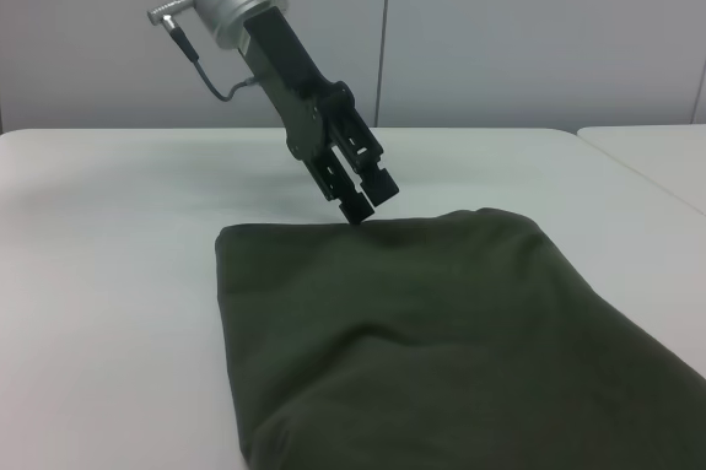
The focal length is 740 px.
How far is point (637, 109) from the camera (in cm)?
90.5
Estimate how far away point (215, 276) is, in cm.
47.8
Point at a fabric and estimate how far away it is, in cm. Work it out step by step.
Location: (443, 341)
Edges: (226, 339), (655, 339)
Span in pixels = 655 − 226 = 429 px
True span ≈ 23.9 cm
Depth = focal length × true span ÷ span in pixels = 740 × 23.9 ÷ 429 = 41.2 cm
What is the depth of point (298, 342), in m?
0.397
